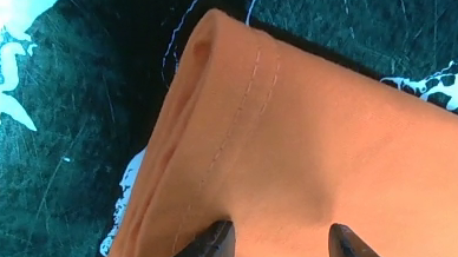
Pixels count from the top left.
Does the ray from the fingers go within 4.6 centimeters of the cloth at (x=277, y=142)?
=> yep
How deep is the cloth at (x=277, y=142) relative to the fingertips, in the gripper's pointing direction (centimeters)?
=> 1.3
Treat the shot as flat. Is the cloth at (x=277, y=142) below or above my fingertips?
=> above
